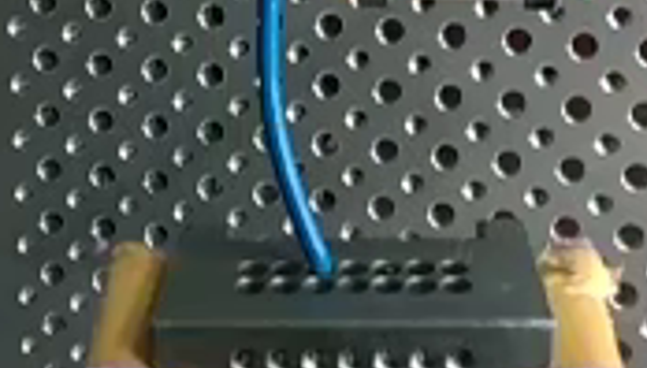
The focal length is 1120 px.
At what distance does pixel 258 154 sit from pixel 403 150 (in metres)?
0.048

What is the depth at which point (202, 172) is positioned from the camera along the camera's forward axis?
0.365 m

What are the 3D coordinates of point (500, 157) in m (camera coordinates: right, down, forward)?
(0.054, -0.008, 0.343)

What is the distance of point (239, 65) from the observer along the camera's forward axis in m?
0.352

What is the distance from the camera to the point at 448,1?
32.9 cm

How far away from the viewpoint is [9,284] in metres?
0.397

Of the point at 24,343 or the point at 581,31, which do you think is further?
the point at 24,343

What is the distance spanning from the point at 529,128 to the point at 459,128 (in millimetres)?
21

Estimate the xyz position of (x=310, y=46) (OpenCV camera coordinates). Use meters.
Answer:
(-0.004, -0.043, 0.345)

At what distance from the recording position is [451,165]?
347mm

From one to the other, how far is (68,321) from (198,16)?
0.120 meters

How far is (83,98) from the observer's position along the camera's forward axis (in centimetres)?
36.9

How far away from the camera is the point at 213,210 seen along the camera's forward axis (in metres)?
0.369

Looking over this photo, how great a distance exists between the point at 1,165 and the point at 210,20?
91mm

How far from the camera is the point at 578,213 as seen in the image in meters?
0.339

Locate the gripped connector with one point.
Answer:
(351, 347)
